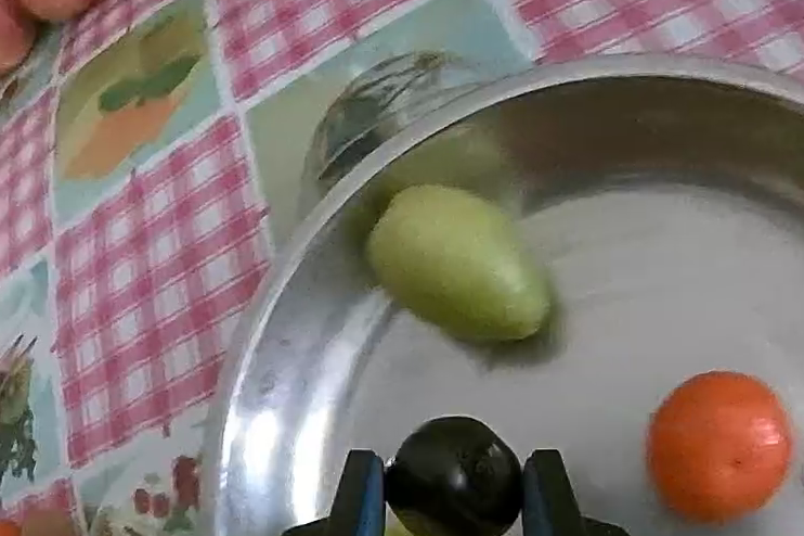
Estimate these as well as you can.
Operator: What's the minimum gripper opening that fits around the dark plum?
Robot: 2.5 cm.
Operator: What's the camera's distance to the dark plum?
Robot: 11.1 cm.
